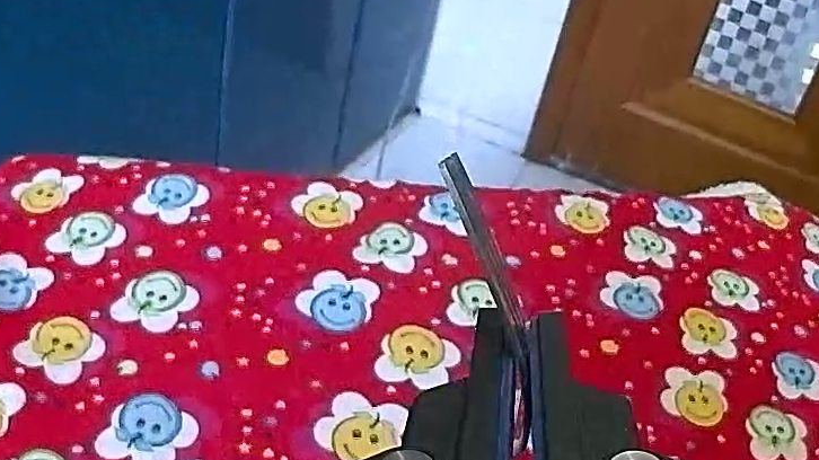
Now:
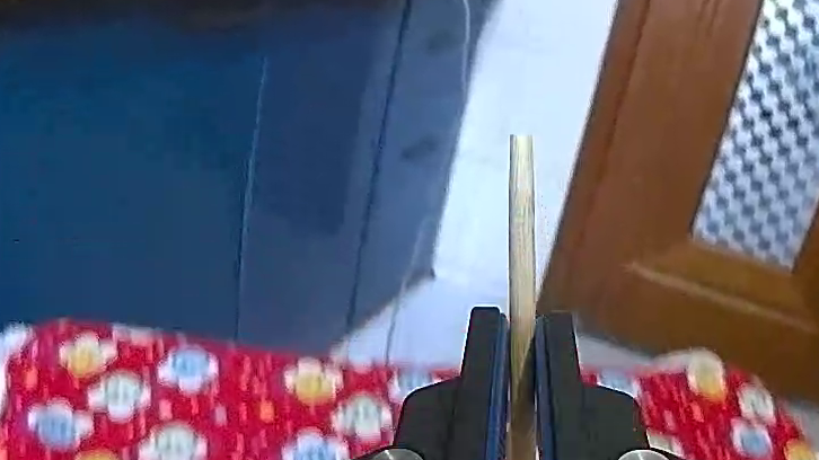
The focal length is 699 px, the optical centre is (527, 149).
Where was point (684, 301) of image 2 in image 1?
[683, 143]
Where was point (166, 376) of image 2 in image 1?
[144, 208]
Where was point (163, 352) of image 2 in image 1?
[140, 179]
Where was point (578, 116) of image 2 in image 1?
out of view
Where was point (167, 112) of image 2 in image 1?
out of view
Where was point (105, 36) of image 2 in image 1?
out of view
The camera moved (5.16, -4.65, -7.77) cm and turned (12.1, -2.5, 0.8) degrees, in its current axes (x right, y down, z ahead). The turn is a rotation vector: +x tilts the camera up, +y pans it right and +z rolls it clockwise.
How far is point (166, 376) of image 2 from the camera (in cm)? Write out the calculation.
Match in image 1: (144, 208)
Lens distortion: too large to triangulate
Depth ≈ 39.7 cm
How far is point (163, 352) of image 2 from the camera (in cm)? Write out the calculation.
Match in image 1: (140, 179)
Lens distortion: too large to triangulate
Depth ≈ 41.6 cm
